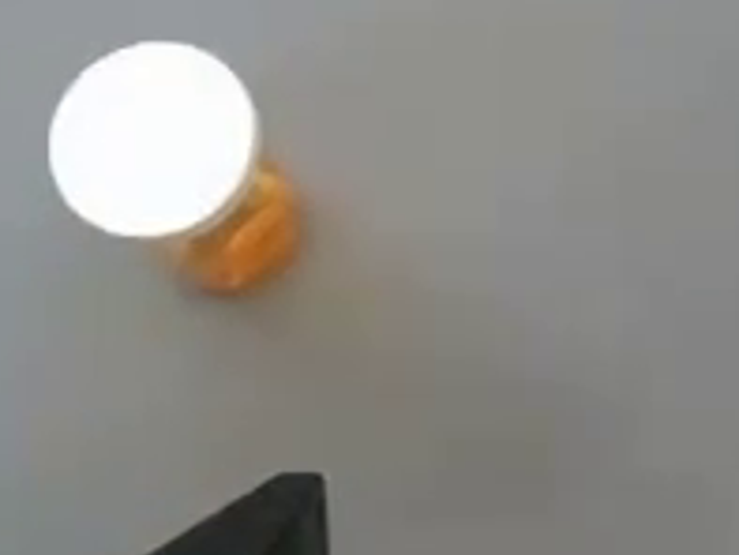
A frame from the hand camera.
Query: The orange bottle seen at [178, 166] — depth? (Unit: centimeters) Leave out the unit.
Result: 26.6
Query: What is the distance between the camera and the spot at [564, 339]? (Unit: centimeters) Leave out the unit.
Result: 31.1
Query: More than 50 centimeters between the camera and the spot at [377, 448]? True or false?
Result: false
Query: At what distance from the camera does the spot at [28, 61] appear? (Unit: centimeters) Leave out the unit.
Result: 35.4
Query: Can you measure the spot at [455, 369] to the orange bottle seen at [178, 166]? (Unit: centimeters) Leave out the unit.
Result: 9.2
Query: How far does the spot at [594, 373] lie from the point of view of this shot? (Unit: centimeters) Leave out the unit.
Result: 30.7
